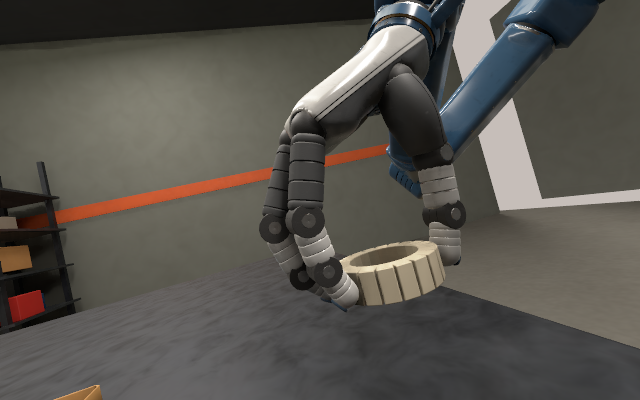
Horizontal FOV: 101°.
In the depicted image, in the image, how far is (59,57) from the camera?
431.4 centimetres

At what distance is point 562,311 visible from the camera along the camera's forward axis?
1752 mm

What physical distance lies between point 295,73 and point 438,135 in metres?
5.607

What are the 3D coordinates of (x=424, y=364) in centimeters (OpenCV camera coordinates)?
(11.3, 17.7, 28.6)

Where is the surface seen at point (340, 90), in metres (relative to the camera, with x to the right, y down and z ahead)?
(0.014, -0.073, 0.177)

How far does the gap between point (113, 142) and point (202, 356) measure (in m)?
5.207

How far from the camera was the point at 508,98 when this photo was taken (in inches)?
22.28

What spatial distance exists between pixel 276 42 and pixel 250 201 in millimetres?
3163

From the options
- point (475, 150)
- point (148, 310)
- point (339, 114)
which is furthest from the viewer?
point (475, 150)

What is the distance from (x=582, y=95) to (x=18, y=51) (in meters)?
9.973

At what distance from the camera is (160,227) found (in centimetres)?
440.1

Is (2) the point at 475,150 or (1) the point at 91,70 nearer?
(1) the point at 91,70

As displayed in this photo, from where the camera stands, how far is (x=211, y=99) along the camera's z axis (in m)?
4.798

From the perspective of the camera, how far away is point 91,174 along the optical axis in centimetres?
425.2

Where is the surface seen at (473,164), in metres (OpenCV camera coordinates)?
(3.453, -0.799, 5.966)

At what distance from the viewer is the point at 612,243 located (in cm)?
265.4

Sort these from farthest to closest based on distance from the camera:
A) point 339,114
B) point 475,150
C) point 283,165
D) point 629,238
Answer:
point 475,150 > point 629,238 > point 283,165 > point 339,114

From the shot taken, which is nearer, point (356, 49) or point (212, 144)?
point (212, 144)

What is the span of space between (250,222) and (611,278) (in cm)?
440.1

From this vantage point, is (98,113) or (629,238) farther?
(98,113)

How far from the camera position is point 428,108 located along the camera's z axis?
0.624 ft

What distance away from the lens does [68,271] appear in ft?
13.298

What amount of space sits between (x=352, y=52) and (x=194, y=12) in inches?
118.00
